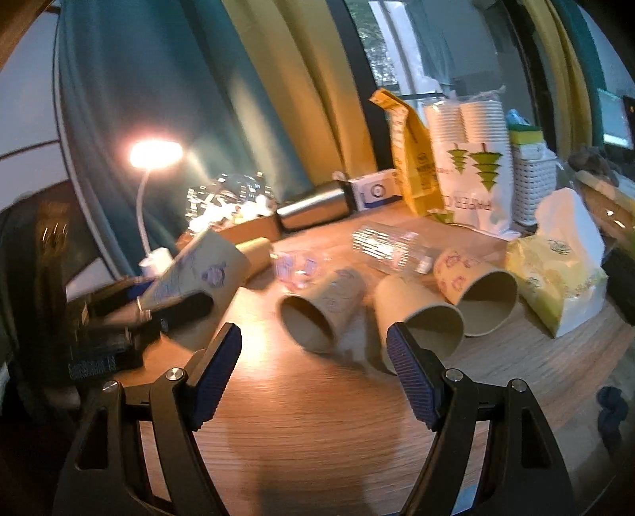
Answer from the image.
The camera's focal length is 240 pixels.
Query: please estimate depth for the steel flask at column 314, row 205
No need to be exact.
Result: ~524 mm
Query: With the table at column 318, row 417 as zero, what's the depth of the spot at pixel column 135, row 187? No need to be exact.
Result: ~308 mm
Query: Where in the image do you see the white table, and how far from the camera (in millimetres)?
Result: not in this picture
